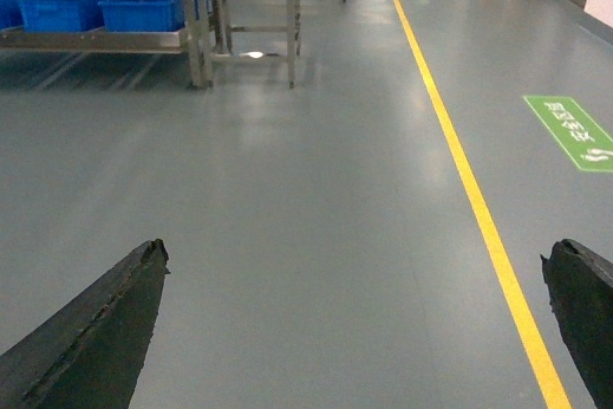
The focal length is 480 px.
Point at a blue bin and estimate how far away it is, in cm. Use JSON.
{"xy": [148, 12], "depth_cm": 234.8}
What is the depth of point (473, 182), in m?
1.876
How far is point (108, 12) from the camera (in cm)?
235.9
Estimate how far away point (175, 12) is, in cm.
245.2
